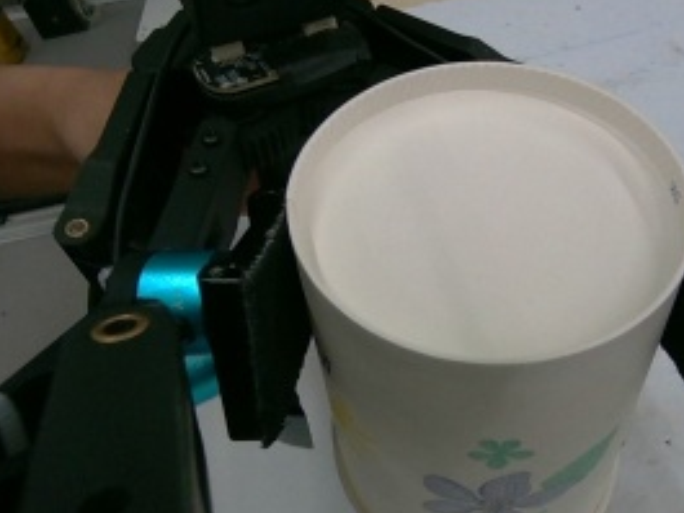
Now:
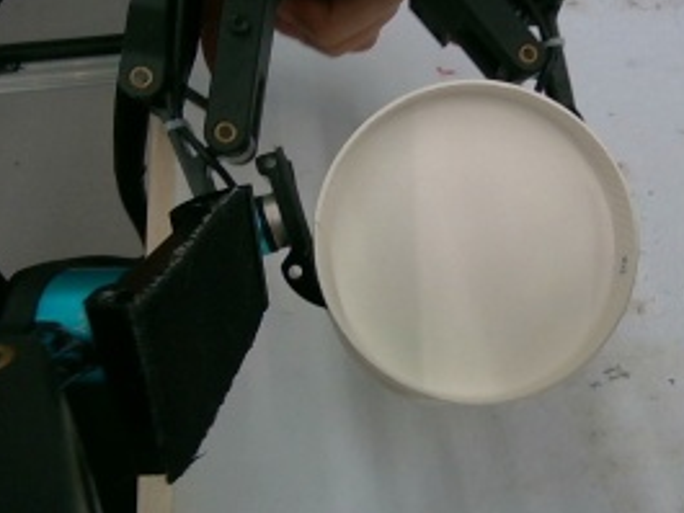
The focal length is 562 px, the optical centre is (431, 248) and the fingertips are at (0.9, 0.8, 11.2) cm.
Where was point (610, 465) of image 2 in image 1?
out of view
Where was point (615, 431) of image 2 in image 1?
[620, 503]
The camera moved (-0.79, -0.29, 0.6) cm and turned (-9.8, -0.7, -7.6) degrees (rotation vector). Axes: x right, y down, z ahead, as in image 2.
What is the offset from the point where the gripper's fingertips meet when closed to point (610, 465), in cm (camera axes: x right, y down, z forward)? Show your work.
In image 1: out of view, so can't triangulate
Depth ≈ 19.2 cm
Right of the camera = (x - centre x) · depth / focal length = (610 - 431) · 19.2 / 562 = 6.1 cm
Down from the camera = (y - centre y) · depth / focal length = (465 - 248) · 19.2 / 562 = 7.4 cm
From the fingertips = (right, down, depth) - fingertips = (6.1, 7.4, 19.2) - (0.9, 0.8, 11.2) = (5.2, 6.6, 8.0) cm
Would closing now pinch that exact spot? no
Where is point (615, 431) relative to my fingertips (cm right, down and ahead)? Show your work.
In image 1: (620, 503)
Lens distortion: small
Without the rotation = (620, 503) rotated by (9.8, 0.7, 7.6) degrees = (588, 417)
Parallax in x = 588 - 615 = -27 px
Pixels from centre = 588 - 431 = 157 px
Depth = (focal length · move right - pixels from centre · move ahead) / parallax = (562 · (-0.79) - 157 · 0.6) / (-27) = (-443.98 - 94.2) / (-27) = -538.18 / (-27) = 19.9 cm
Right of the camera = (x - centre x) · depth / focal length = (615 - 431) · 19.9 / 562 = 6.5 cm
Down from the camera = (y - centre y) · depth / focal length = (431 - 248) · 19.9 / 562 = 6.5 cm
From the fingertips = (right, down, depth) - fingertips = (6.5, 6.5, 19.9) - (0.9, 0.8, 11.2) = (5.6, 5.7, 8.7) cm
Would closing now pinch that exact spot? no
